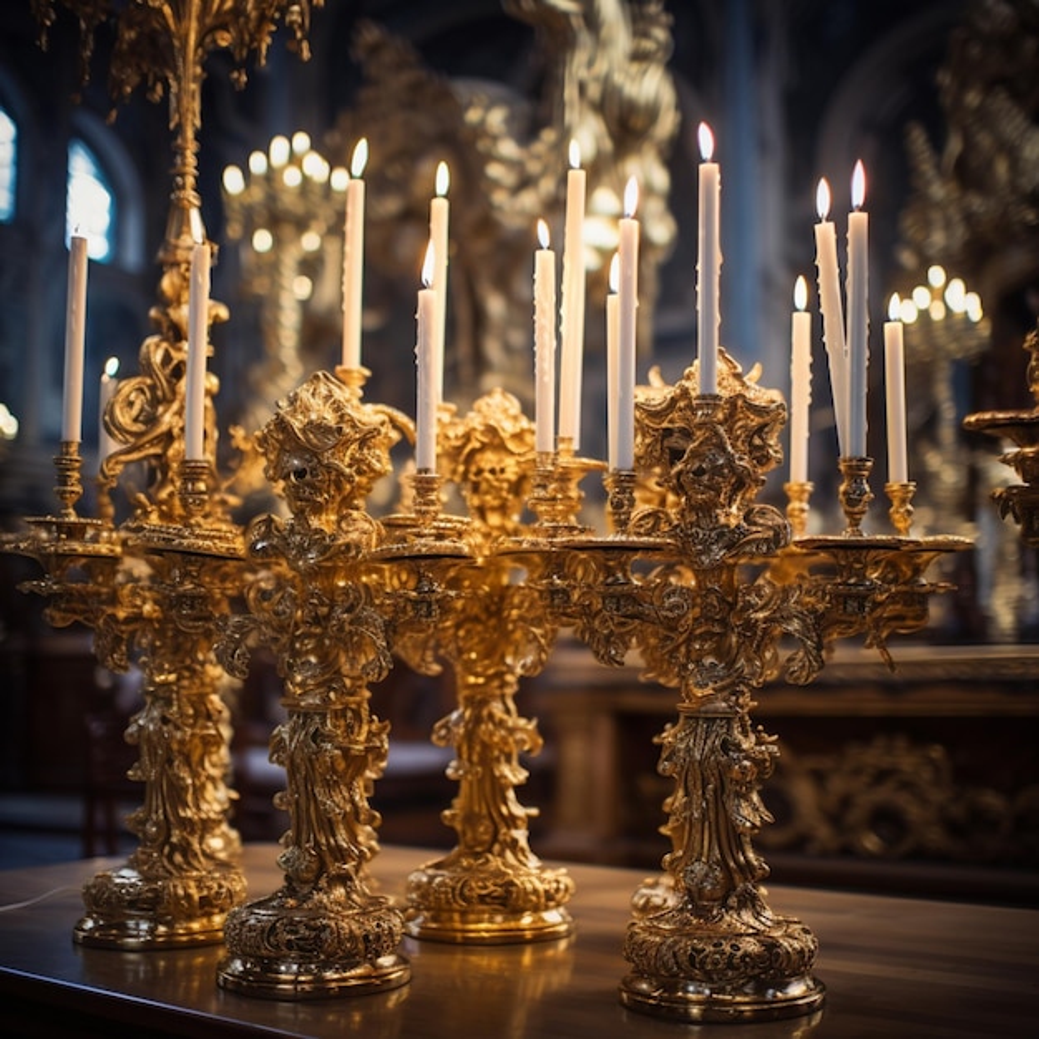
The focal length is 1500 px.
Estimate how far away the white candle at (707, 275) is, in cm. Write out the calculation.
Edge pixels: (709, 127), (707, 396)
Physical size ≈ 30.3 cm
Size in the image = sqrt((709 - 707)^2 + (396 - 127)^2) = 269 px
Depth = focal length * physical size / size in the image = 1500 * 30.3 / 269 = 169.0 cm
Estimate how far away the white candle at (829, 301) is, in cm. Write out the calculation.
Edge pixels: (820, 182), (844, 457)
Physical size ≈ 33.9 cm
Size in the image = sqrt((844 - 820)^2 + (457 - 182)^2) = 276 px
Depth = focal length * physical size / size in the image = 1500 * 33.9 / 276 = 184.2 cm
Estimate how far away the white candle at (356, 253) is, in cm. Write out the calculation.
Edge pixels: (356, 143), (351, 371)
Physical size ≈ 31.0 cm
Size in the image = sqrt((356 - 351)^2 + (371 - 143)^2) = 228 px
Depth = focal length * physical size / size in the image = 1500 * 31.0 / 228 = 203.9 cm
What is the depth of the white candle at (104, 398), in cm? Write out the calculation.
Edge pixels: (109, 357), (107, 457)
Physical size ≈ 16.2 cm
Size in the image = sqrt((109 - 107)^2 + (457 - 357)^2) = 100 px
Depth = focal length * physical size / size in the image = 1500 * 16.2 / 100 = 243.0 cm
